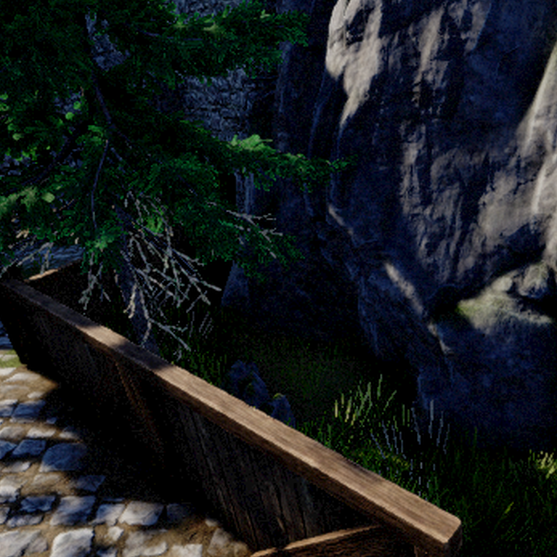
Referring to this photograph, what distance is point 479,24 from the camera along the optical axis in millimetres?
6681

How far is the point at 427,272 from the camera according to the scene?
7056 mm

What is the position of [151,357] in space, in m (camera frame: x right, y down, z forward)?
(-0.99, 0.64, 4.23)

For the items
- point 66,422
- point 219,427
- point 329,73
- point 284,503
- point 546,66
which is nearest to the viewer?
point 284,503

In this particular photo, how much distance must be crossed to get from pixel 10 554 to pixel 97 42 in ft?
62.2

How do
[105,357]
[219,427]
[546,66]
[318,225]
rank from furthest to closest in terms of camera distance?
[318,225] → [546,66] → [105,357] → [219,427]

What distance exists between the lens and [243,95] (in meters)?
12.1

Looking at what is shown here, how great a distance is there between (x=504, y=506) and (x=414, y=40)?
623 cm

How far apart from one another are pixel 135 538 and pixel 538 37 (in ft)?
24.0

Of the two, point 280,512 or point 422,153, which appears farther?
point 422,153

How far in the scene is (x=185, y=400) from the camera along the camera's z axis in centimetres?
379

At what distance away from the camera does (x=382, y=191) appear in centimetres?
743

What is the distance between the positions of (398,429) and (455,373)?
1.26 m

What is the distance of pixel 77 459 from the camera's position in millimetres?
5311

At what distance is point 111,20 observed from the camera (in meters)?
6.30

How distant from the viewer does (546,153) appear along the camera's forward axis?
20.8 ft

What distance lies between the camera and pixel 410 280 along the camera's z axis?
723 cm

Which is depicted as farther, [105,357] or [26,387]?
[26,387]

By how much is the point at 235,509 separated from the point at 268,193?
7.58 metres

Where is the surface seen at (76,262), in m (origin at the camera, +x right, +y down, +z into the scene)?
(-3.02, -0.23, 8.25)

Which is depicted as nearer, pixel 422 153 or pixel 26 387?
pixel 26 387

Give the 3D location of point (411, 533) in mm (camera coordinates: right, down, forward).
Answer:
(654, 1238, 2392)

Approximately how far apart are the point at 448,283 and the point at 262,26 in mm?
3984
